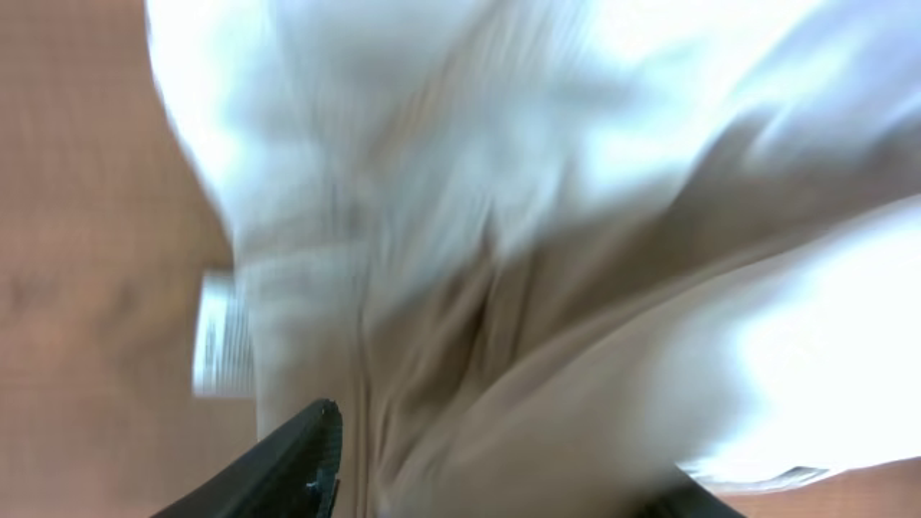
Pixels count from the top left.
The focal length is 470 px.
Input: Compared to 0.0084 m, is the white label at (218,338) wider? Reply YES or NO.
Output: YES
